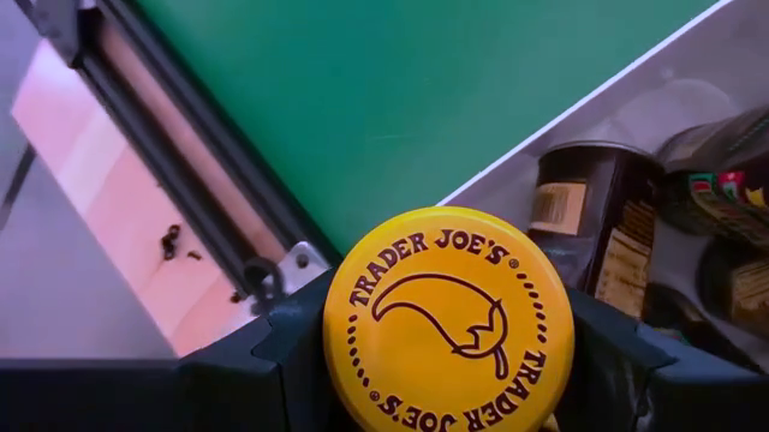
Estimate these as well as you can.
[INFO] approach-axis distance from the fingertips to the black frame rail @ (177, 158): 0.179 m
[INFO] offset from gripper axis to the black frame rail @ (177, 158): 0.162 m left, then 0.002 m up
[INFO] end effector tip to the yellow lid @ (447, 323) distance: 0.040 m
